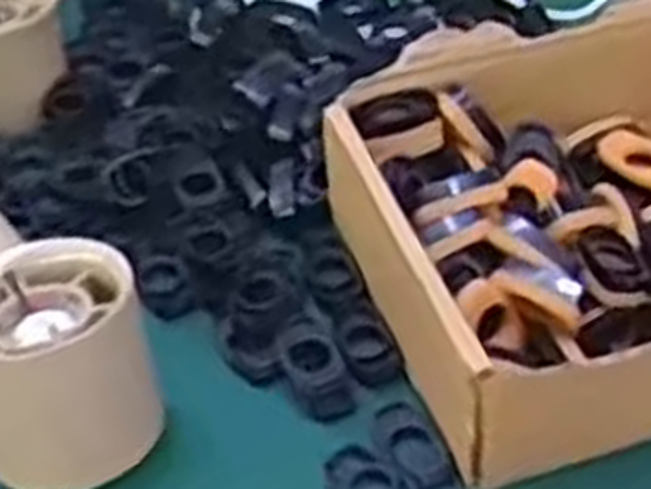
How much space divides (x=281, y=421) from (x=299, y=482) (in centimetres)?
2.6

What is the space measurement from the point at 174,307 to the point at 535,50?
160 millimetres

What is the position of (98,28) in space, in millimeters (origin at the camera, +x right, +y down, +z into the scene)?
(-97, -93, 599)

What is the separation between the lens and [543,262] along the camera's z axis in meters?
0.44

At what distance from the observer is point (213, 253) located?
48.5 centimetres

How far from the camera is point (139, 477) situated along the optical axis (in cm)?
43.6

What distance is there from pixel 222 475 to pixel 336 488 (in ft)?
0.12

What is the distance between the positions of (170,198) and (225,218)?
0.02m

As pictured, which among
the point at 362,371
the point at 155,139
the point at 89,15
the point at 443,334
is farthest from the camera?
the point at 89,15

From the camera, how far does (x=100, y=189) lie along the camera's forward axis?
517 millimetres

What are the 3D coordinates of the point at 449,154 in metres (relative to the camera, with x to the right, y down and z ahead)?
(0.043, -0.032, 0.485)

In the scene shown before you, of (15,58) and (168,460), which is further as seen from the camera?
(15,58)

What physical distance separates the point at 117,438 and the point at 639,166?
0.21m

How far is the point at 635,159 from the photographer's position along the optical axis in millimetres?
503

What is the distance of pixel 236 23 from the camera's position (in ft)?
1.93

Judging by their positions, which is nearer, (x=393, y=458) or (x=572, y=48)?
(x=393, y=458)

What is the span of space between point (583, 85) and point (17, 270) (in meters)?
0.22

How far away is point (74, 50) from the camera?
1.939ft

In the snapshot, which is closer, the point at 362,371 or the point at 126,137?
the point at 362,371

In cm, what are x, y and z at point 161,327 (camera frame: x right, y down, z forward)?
(-5.7, 2.9, 48.7)

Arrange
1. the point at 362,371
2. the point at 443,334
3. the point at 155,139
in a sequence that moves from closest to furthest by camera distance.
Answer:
the point at 443,334 → the point at 362,371 → the point at 155,139

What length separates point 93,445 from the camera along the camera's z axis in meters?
0.42

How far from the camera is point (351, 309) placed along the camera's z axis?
47.5 centimetres
